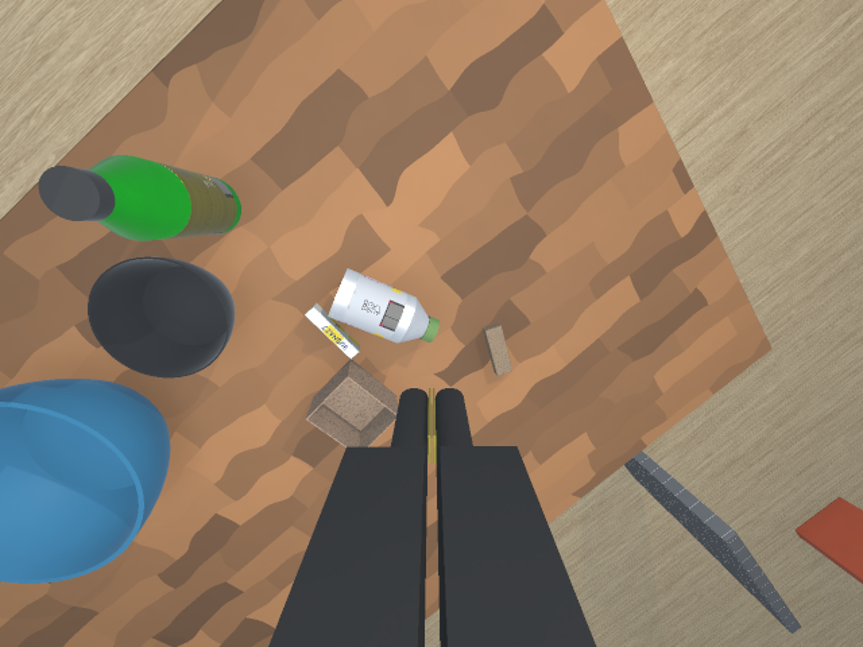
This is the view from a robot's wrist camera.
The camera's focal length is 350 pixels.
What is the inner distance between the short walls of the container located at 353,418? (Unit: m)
0.08 m

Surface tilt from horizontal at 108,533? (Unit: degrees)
79 degrees

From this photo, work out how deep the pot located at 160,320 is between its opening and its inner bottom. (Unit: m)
0.06 m

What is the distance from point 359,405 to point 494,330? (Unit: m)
0.20 m

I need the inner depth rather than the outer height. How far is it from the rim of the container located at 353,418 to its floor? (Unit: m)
0.05 m

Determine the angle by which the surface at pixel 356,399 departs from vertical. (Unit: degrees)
90 degrees

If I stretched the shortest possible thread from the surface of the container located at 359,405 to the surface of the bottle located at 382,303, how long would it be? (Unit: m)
0.05 m

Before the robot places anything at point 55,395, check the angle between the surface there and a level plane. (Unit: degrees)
84 degrees

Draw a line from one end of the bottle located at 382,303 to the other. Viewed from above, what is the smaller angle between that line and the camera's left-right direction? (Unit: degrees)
25 degrees

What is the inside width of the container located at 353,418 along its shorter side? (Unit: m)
0.07 m

